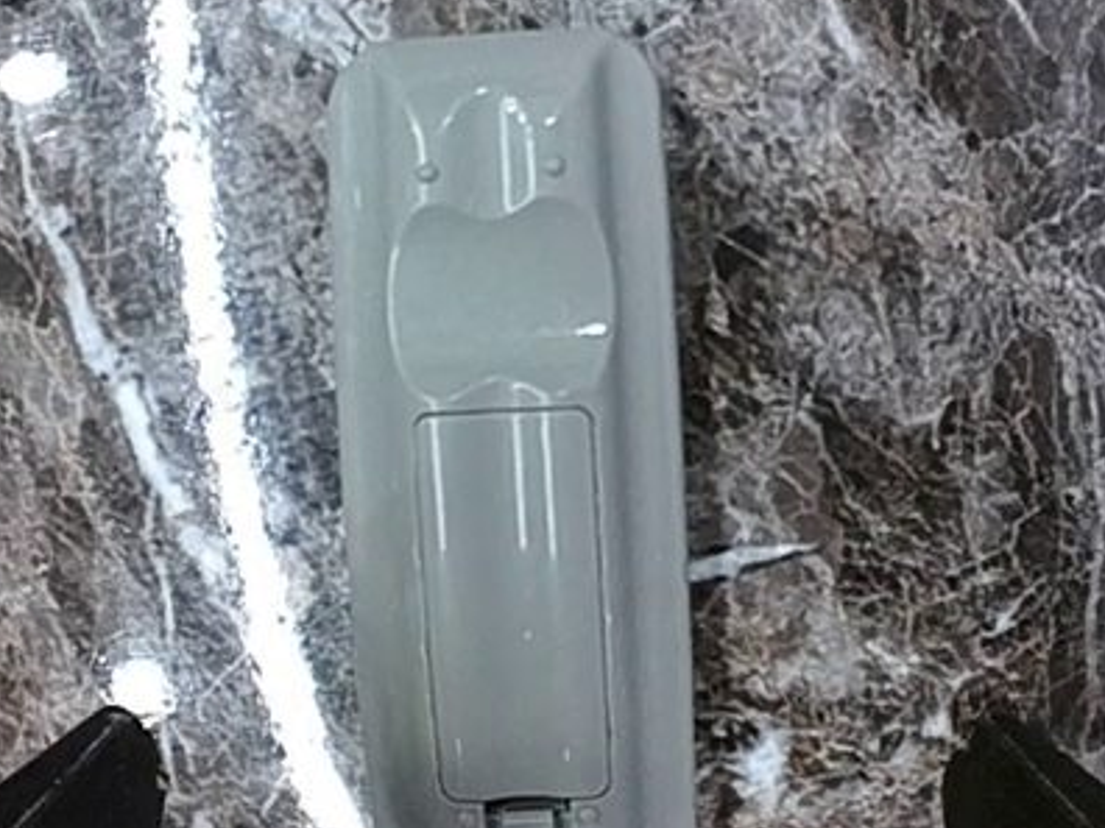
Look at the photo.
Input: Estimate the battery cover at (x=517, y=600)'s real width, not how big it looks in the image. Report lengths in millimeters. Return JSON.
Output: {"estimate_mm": 24}
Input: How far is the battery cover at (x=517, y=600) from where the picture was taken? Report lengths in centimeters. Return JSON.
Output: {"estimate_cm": 12.4}
